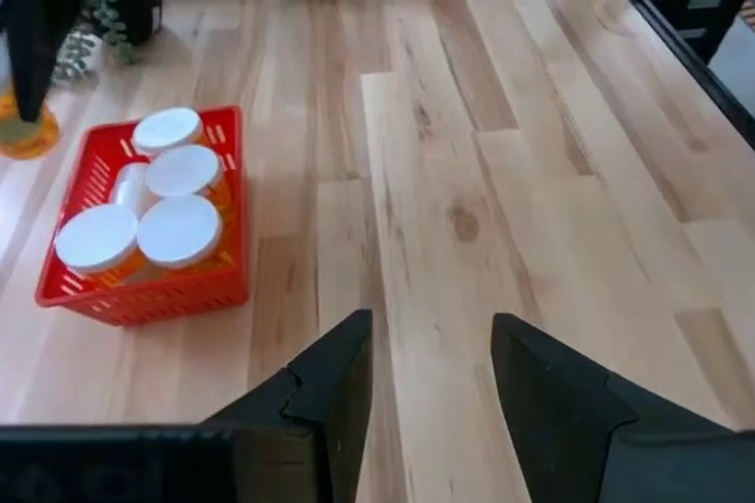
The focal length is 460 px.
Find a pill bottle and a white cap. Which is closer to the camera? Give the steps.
Pill bottle: at (171, 128), depth: about 30.7 cm
White cap: at (179, 231), depth: about 25.3 cm
Comparison: 25.3 < 30.7
Closer: white cap
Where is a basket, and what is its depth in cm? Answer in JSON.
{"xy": [186, 295], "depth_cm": 27.0}
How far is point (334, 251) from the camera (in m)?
0.328
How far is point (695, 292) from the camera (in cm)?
29.7
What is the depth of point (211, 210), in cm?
26.1
